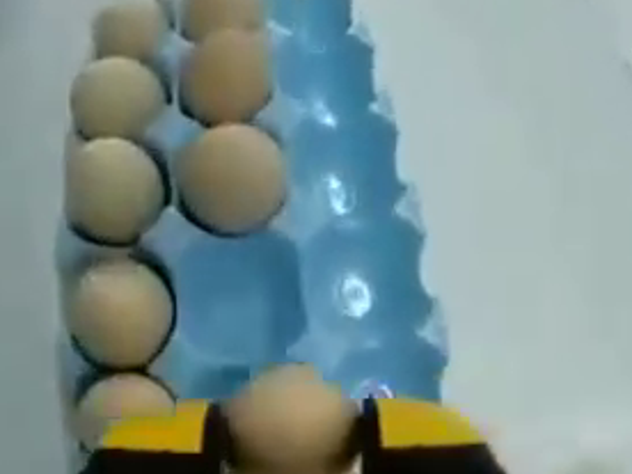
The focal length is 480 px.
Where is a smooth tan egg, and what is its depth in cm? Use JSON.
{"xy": [232, 166], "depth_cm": 16.7}
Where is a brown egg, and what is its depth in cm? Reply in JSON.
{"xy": [227, 69], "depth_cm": 19.4}
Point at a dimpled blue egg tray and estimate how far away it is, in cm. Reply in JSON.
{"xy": [319, 287], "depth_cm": 17.2}
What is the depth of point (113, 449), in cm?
7.5
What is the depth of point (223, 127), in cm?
17.4
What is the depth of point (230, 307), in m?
0.176
